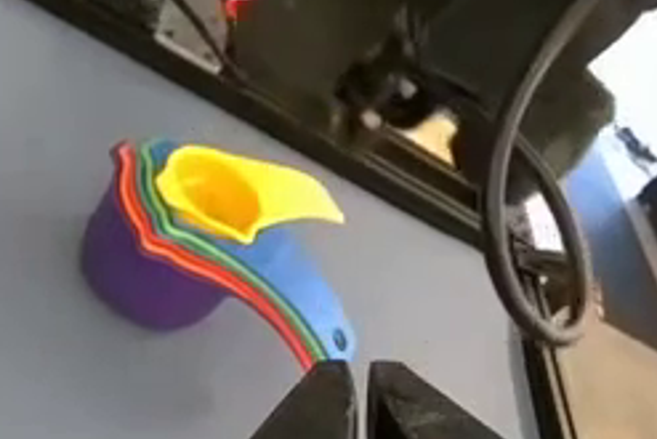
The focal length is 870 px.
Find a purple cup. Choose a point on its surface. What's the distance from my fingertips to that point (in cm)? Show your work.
Where the fingertips would meet: at (380, 411), depth ≈ 10.9 cm
Purple cup: at (144, 288), depth ≈ 41.2 cm
Forward = object depth - fingertip depth = 41.2 - 10.9 = 30.3 cm
Right of the fingertips ≈ -8.2 cm
Down from the fingertips ≈ -0.6 cm
Total distance = √(forward² + right² + down²) = √(30.3² + (-8.2)² + (-0.6)²) = 31.4 cm
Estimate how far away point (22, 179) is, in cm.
44.8
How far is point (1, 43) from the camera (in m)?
0.510
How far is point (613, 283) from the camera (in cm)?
296.1
